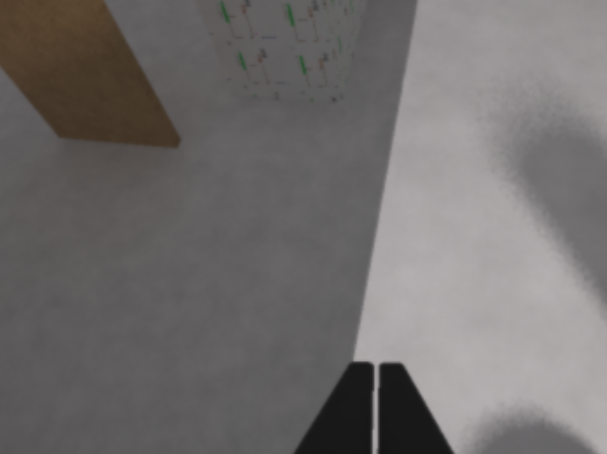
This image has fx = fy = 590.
camera to the point at [341, 336] distance pls
(in cm) 142
camera to the point at [306, 264] distance pls
(in cm) 153
camera to the point at [193, 175] distance pls
(in cm) 174
camera to the point at [125, 191] distance pls
(in cm) 175
camera to the point at [153, 451] distance pls
(in cm) 138
camera to the point at [20, 13] distance pls
(in cm) 142
What distance is the point at [268, 332] from the camera at in cm? 146
